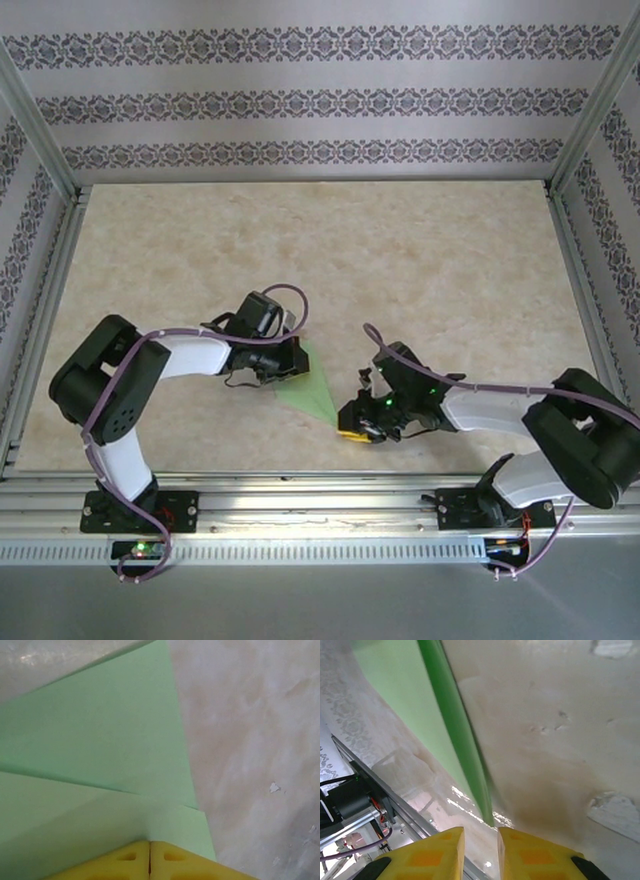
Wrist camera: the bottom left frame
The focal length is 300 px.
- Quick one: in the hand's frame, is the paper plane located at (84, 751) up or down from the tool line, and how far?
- 4 cm up.
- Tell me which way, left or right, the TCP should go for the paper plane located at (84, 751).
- Left.
